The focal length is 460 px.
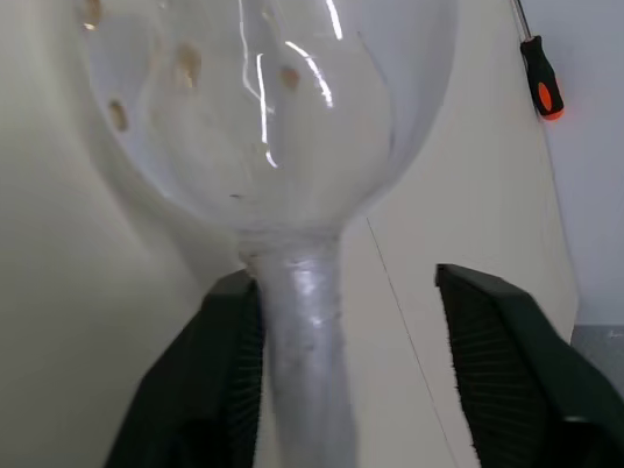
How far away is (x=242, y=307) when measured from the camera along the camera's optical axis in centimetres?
7.6

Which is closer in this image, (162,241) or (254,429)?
(254,429)

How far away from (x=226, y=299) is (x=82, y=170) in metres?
0.045

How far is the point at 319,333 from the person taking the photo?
8.7cm

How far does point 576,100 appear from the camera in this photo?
48.5 cm

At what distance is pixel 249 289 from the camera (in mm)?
82

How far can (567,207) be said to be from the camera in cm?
56.3

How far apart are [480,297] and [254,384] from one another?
41 mm

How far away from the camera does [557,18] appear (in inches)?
17.78

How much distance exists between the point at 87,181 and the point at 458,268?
3.13 inches

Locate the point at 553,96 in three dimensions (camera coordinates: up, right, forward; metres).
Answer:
(0.144, 0.253, 0.480)

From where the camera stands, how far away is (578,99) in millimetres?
483

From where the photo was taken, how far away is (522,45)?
0.464 metres

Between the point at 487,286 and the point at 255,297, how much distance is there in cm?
4.1

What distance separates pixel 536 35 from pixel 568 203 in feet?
0.684

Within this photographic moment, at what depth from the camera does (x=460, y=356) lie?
3.48 inches

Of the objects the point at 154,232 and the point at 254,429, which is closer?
the point at 254,429

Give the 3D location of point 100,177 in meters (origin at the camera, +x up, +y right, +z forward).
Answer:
(0.012, -0.045, 0.097)

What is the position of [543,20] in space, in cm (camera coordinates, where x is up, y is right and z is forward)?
(21.4, 23.1, 45.8)

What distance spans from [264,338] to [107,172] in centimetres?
5.0
